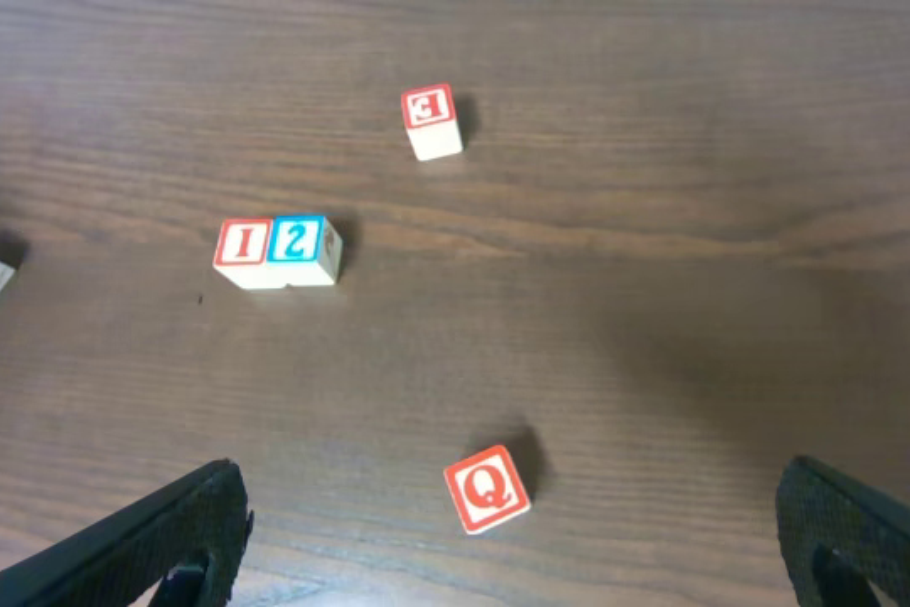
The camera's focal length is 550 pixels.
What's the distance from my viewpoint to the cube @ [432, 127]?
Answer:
About 0.32 m
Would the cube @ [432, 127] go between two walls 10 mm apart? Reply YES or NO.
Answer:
NO
